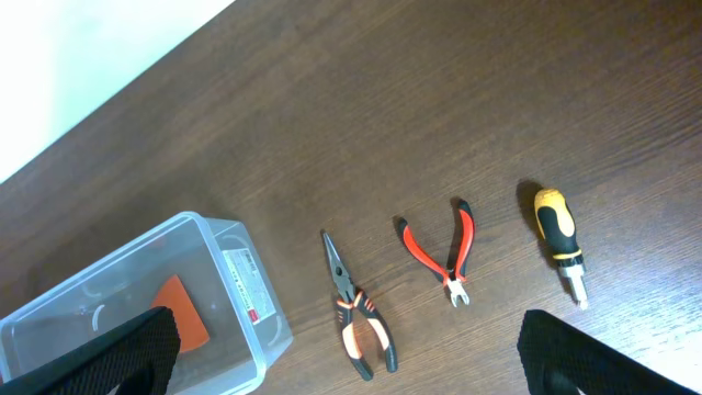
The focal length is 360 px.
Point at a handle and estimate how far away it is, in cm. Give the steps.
Position in the image: (554, 217)
Edges: (548, 189), (566, 265)
Span in pixels = sqrt((566 - 548)^2 + (265 - 189)^2) = 78 px
True span ≈ 7.3 cm
Distance = focal length * true span / span in pixels = 360 * 7.3 / 78 = 33.7 cm
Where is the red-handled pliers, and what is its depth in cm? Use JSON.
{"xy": [452, 278], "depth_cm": 37.4}
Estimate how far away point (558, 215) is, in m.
0.329
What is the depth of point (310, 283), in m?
0.419
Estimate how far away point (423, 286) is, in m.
0.386
